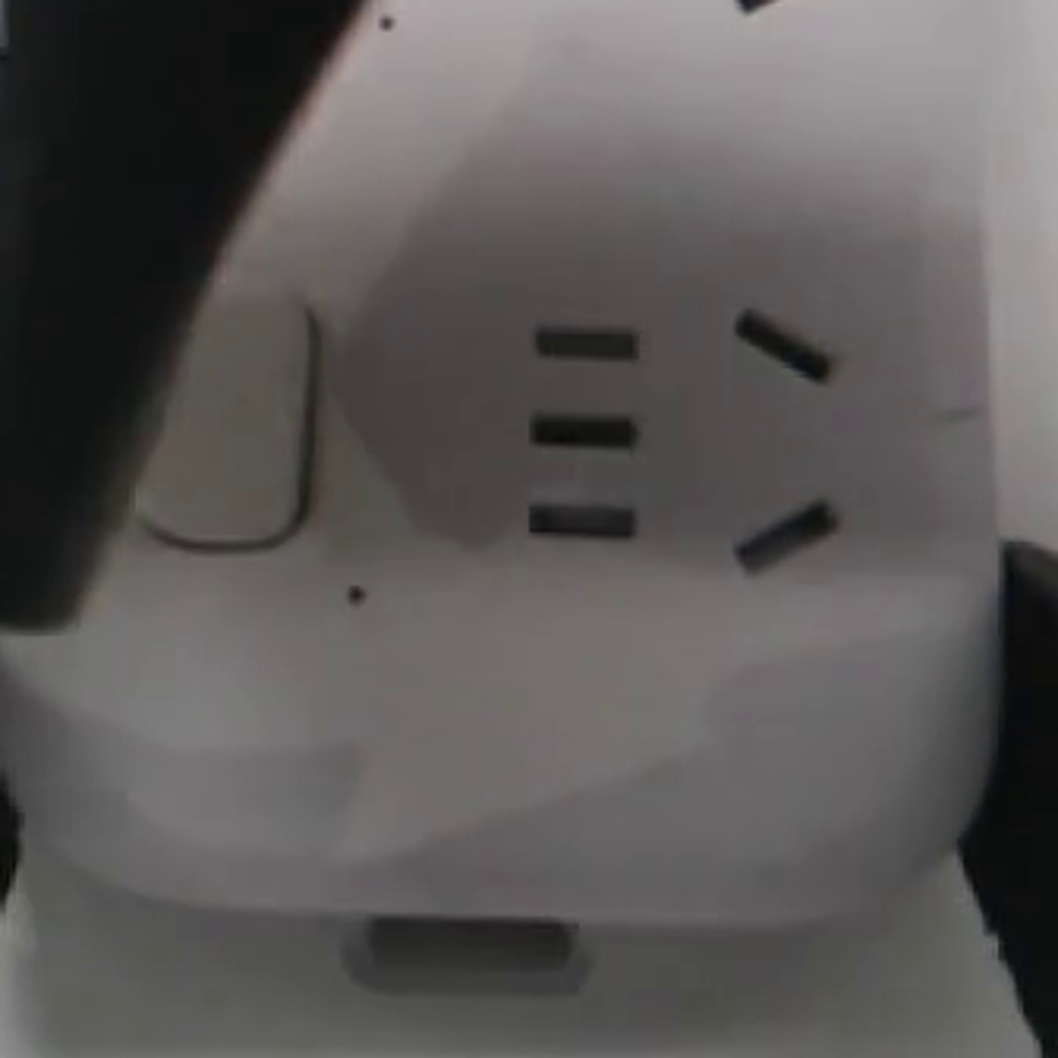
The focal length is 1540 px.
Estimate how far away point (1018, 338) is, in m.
0.143
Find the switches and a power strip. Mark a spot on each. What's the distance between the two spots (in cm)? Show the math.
Switches: at (231, 429), depth ≈ 10.4 cm
Power strip: at (732, 259), depth ≈ 10.9 cm
Offset in the image plane ≈ 3.6 cm
Depth offset = 10.9 − 10.4 = 0.5 cm
Straight-line distance = √(offset in the image plane² + depth offset²) = √(3.6² + 0.5²) = 3.6 cm
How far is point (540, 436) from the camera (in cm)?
10.5
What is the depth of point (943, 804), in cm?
10.2
